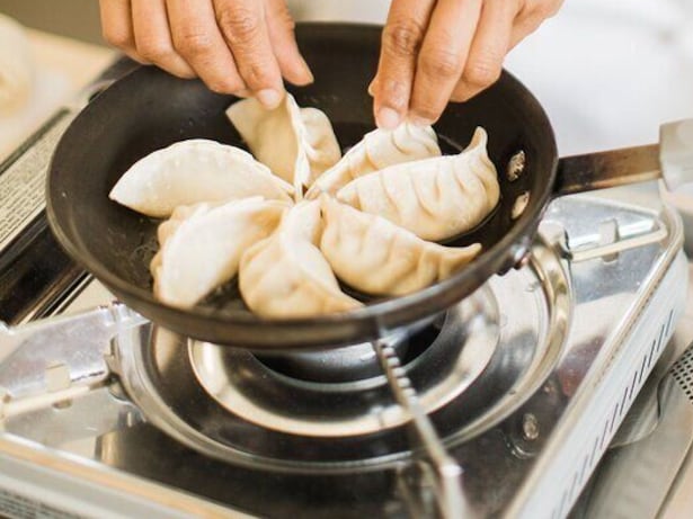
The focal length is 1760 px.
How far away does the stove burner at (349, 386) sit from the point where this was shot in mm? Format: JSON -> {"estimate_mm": 812}
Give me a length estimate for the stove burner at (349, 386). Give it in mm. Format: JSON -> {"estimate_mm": 195}
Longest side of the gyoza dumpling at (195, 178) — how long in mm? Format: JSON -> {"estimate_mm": 86}
